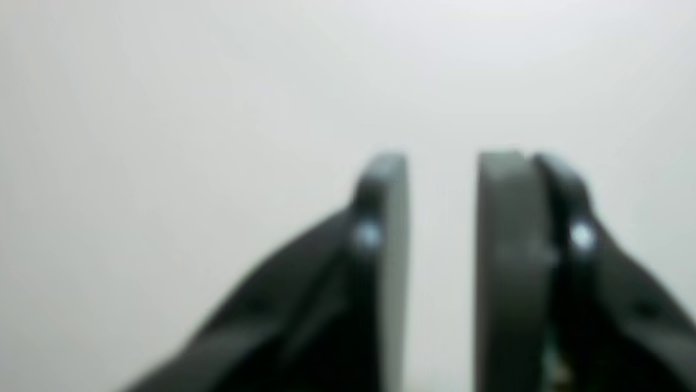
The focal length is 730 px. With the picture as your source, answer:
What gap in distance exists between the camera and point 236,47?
19.6 cm

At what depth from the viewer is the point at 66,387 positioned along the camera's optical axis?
7.79 inches

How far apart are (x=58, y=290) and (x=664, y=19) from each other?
0.17m

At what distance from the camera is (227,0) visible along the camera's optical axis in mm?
197

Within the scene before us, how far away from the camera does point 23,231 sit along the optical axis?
20.2 centimetres

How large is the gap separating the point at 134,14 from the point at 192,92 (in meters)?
0.03

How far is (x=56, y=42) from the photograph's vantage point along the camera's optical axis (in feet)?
0.67

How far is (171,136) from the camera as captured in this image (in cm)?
19.7

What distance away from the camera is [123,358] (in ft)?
0.64

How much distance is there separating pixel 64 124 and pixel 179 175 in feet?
0.11

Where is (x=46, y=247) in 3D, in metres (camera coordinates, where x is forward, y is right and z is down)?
(0.201, -0.077, 0.014)

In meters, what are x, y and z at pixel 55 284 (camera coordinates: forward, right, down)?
(0.200, -0.075, 0.024)

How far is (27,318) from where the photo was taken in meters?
0.20

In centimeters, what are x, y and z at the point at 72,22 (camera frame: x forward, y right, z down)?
(20.3, -7.0, -4.4)

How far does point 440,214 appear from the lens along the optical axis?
0.18 metres
